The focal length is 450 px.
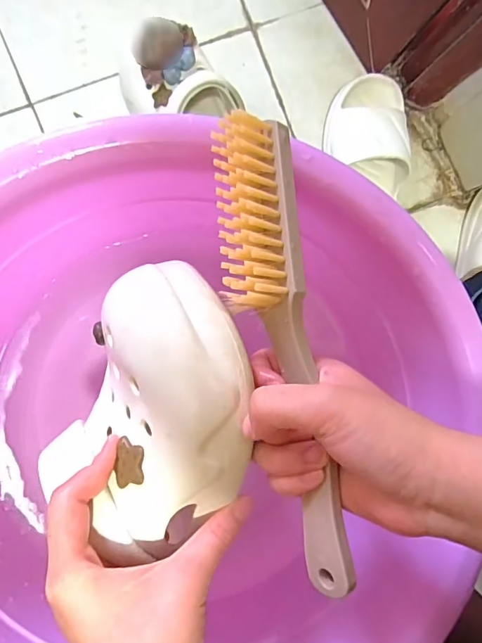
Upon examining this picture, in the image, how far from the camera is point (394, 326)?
34.0 cm

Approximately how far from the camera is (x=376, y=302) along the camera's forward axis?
1.119 feet

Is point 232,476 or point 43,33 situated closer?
point 232,476

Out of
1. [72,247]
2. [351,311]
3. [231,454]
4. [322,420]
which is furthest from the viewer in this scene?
[351,311]

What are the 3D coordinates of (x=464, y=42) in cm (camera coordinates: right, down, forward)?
(23.7, -29.6, 48.1)

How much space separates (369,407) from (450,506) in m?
0.05

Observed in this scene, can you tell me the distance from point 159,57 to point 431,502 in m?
0.52

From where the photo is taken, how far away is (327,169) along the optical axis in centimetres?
27.1

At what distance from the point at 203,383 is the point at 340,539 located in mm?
102

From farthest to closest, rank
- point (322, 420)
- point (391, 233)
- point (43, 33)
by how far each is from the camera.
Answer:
point (43, 33) → point (391, 233) → point (322, 420)

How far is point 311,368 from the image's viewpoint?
23.3 centimetres

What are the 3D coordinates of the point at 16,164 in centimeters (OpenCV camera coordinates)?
(-12.5, -8.7, 25.2)

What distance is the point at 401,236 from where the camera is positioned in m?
0.28

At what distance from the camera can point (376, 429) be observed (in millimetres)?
194

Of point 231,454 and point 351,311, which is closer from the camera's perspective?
point 231,454

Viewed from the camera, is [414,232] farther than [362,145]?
No

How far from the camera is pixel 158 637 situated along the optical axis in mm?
201

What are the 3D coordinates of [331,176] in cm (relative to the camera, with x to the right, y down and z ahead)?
(5.5, -8.7, 27.2)

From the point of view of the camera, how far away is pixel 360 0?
548mm

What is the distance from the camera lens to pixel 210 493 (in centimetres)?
24.5

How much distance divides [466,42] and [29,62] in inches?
20.23

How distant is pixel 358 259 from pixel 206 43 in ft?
1.45

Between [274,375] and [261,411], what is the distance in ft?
0.13
